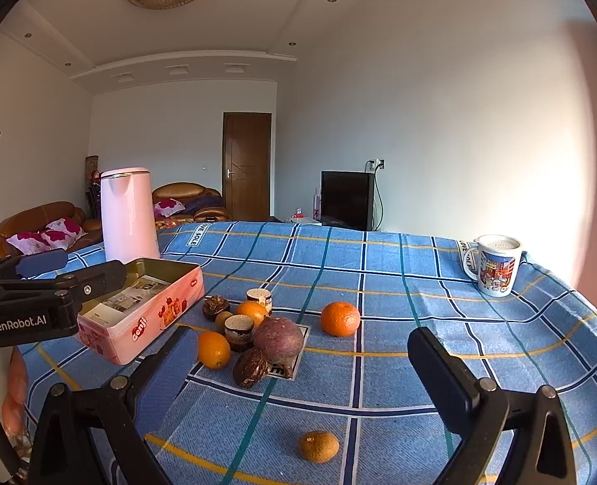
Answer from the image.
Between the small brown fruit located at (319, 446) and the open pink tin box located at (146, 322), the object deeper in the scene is the open pink tin box.
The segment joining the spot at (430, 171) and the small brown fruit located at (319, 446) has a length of 60.9 inches.
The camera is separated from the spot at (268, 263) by 19.8 inches.
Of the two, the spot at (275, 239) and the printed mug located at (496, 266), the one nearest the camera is the printed mug located at (496, 266).
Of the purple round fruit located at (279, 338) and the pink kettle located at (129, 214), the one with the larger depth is the pink kettle.
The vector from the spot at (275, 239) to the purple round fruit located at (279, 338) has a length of 13.6 inches.
